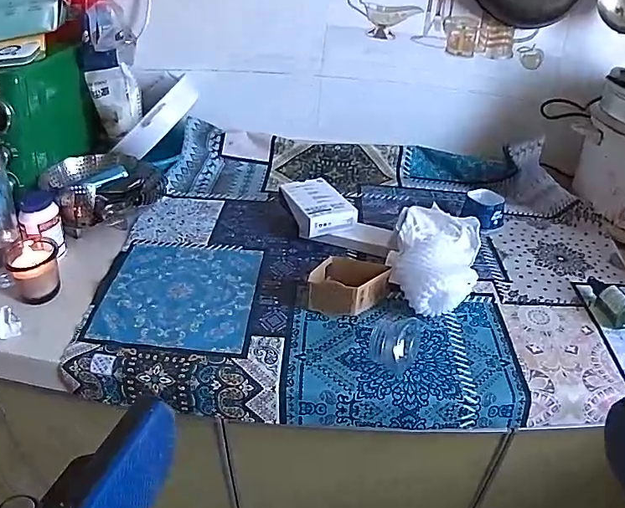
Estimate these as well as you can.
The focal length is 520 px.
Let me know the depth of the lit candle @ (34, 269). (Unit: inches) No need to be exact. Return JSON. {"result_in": 22}
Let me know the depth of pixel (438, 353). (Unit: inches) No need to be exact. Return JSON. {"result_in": 21}
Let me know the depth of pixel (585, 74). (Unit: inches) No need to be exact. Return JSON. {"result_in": 32}
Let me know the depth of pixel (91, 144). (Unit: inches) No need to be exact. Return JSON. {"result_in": 32}
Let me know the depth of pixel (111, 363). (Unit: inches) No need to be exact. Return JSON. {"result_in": 20}
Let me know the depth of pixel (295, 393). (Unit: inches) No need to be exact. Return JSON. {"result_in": 19}
